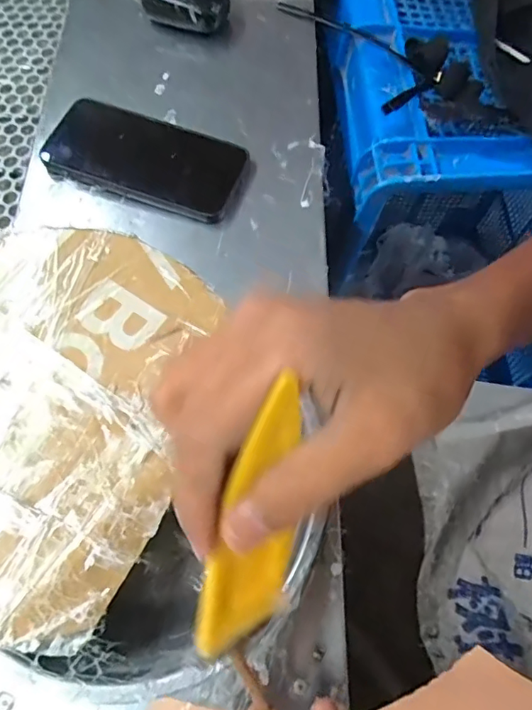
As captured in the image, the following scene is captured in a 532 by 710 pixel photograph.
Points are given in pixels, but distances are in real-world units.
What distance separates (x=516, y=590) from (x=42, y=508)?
0.871 feet

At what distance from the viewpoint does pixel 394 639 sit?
0.416m

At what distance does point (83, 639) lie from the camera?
24.3cm

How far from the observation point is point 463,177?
0.430 meters

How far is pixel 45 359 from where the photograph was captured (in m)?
0.289

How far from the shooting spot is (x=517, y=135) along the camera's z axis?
451 mm

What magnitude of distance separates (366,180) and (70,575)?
395mm

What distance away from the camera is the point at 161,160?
41.9cm

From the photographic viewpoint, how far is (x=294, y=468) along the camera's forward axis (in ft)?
0.547

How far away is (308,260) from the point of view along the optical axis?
15.52 inches

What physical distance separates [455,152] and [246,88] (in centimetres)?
19.6

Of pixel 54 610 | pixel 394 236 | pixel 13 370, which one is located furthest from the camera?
pixel 394 236

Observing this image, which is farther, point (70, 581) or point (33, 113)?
point (33, 113)

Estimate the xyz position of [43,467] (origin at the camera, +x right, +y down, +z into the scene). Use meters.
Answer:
(-0.116, 0.059, 0.268)

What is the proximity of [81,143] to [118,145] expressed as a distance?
0.100 feet

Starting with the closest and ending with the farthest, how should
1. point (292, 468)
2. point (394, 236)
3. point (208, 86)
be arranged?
1. point (292, 468)
2. point (208, 86)
3. point (394, 236)

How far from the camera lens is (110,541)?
0.835 ft

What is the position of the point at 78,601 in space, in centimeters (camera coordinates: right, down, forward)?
(-9.0, 11.8, 24.6)

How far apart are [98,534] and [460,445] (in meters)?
0.307

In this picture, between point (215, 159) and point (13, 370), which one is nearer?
point (13, 370)

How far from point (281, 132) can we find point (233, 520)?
1.211 feet

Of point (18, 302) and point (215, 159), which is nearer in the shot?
point (18, 302)

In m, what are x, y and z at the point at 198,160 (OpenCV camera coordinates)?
(-0.056, -0.160, 0.422)
